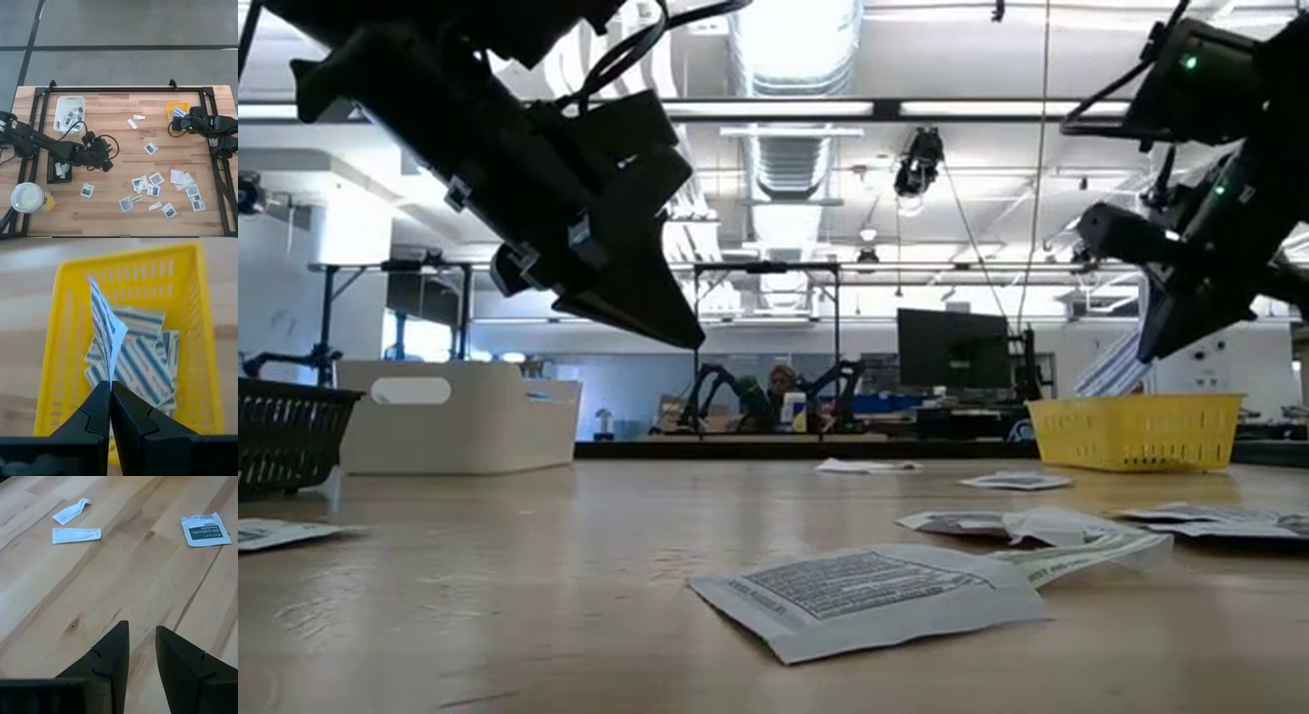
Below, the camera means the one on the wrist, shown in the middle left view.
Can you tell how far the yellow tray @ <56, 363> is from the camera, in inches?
6.3 in
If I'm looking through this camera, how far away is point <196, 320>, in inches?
6.3 in
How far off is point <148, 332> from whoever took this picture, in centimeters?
20.2 cm
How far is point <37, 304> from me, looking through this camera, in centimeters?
23.9 cm
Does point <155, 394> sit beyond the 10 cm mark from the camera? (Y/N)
Y
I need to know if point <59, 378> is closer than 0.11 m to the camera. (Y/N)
N
